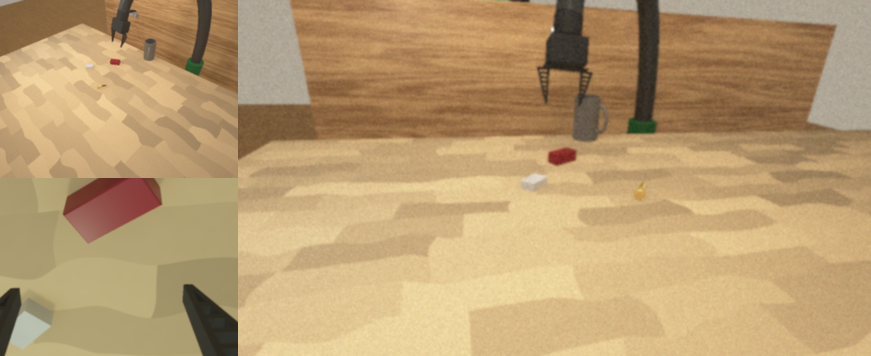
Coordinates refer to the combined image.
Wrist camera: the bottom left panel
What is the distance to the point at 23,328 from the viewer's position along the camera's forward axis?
0.344 metres

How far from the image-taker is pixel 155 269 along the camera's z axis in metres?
0.316

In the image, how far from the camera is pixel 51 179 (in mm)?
265

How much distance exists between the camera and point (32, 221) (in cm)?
28.8

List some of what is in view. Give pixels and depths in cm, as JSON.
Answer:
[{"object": "block", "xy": [113, 200], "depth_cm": 24.6}]

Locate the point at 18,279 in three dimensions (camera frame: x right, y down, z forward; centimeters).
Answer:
(-8.4, 1.1, 32.7)

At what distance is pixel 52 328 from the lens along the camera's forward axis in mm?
367

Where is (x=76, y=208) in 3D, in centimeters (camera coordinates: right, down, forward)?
(-2.7, -3.8, 25.0)

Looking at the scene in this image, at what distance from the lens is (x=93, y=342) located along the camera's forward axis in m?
0.378

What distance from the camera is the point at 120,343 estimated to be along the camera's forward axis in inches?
14.87

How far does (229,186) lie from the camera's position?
0.266 m
